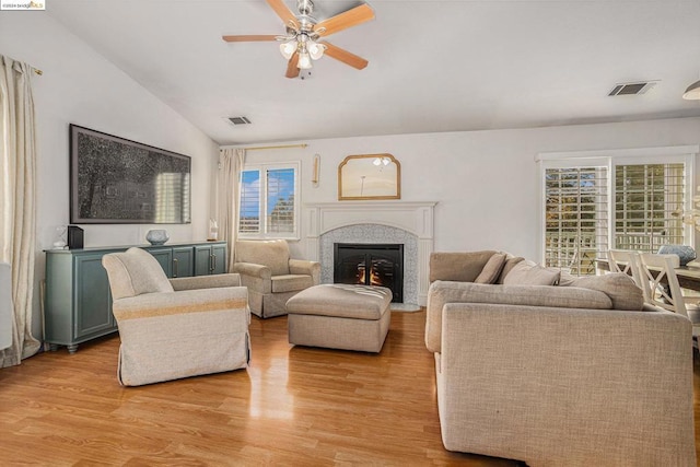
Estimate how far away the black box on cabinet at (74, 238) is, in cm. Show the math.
Edge pixels: (74, 225), (74, 249)
Physical size ≈ 22.2 cm
Size in pixels = 249 − 225 = 24 px
Focal length ≈ 340 px
Distance = focal length × physical size ÷ size in pixels = 340 × 22.2 ÷ 24 = 314.5 cm
